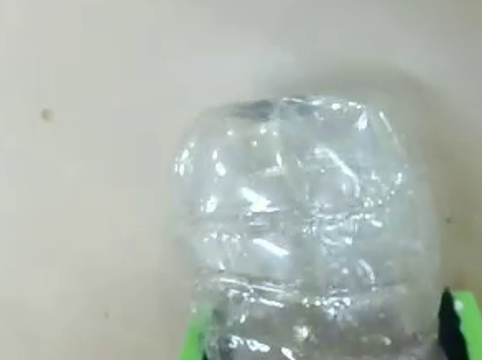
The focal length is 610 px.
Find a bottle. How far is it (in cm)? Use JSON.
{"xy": [303, 193], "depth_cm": 13.2}
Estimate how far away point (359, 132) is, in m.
0.132
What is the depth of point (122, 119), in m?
0.161
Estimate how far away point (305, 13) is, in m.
0.147
